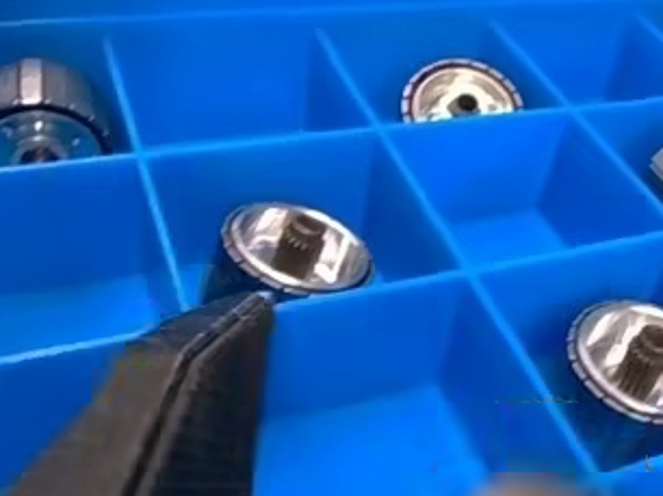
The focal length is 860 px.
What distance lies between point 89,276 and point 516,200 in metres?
0.111

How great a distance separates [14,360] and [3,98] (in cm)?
7.6

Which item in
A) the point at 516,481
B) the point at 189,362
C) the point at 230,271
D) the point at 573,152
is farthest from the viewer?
the point at 573,152

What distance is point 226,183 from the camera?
0.635 feet

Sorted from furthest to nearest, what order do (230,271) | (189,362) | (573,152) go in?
(573,152)
(230,271)
(189,362)

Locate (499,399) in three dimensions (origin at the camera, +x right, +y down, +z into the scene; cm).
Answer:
(3.3, 3.0, 16.4)

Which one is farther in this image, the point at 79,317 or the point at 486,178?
the point at 486,178

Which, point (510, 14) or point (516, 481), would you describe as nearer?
point (516, 481)

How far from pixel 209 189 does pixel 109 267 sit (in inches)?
1.08

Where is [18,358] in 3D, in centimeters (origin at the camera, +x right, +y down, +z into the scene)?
(-4.9, 1.8, 14.2)

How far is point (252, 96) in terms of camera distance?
23.3 cm

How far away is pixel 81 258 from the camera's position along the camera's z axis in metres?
0.189

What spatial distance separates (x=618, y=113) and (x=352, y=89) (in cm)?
7.4

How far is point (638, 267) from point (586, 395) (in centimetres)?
3.7

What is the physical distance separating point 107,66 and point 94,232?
5.0 cm

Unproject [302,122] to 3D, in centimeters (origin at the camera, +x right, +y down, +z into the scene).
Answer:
(-0.8, -3.5, 24.2)

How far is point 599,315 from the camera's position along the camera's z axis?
0.593 ft

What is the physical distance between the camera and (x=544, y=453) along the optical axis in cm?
15.0

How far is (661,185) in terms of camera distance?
219mm

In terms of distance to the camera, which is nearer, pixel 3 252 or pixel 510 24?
pixel 3 252

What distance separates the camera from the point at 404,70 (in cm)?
24.4

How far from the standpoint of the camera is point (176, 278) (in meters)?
0.164

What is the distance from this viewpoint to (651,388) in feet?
0.545
